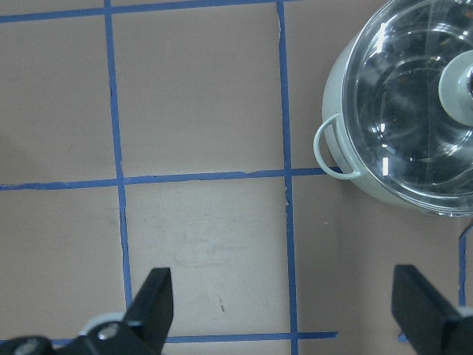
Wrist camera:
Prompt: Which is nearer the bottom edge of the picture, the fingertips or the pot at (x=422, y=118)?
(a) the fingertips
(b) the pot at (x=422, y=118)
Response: (a)

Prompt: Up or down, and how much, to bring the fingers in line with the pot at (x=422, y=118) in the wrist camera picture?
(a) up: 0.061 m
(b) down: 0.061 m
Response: (a)

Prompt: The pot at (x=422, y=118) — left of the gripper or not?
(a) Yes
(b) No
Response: (b)

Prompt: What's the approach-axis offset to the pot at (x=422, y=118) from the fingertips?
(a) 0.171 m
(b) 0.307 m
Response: (b)

